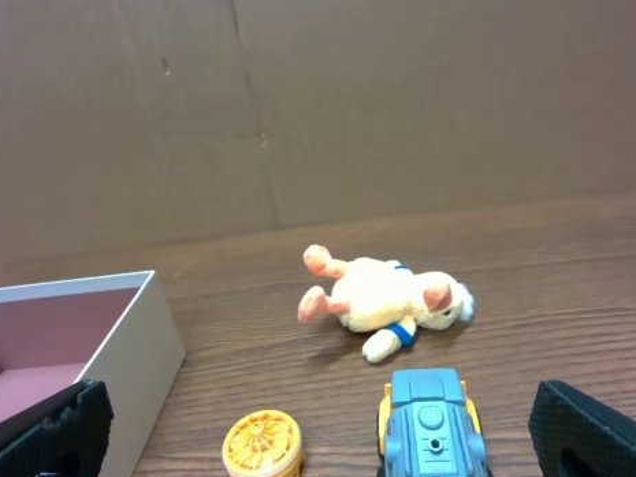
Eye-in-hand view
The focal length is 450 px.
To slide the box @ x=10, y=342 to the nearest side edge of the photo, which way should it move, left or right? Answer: Left
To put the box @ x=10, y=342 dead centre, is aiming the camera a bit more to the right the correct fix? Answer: No
